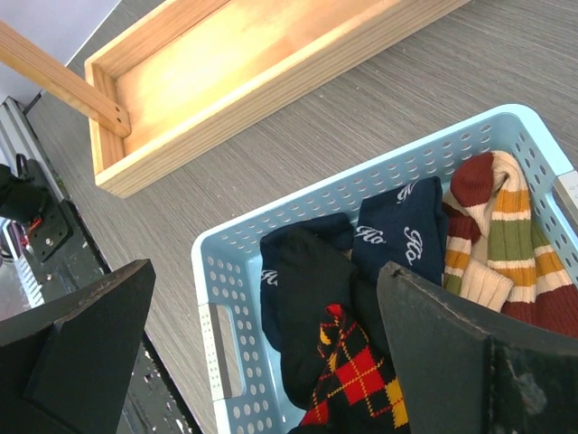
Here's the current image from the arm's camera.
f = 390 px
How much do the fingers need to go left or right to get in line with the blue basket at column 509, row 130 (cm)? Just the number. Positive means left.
-18.5

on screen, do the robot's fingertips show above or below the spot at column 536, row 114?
below

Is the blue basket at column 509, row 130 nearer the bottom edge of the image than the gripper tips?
no

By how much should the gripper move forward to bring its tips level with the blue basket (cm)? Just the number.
15.8

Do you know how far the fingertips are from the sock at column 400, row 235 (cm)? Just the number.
21.2

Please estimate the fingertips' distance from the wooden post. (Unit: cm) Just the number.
44.3

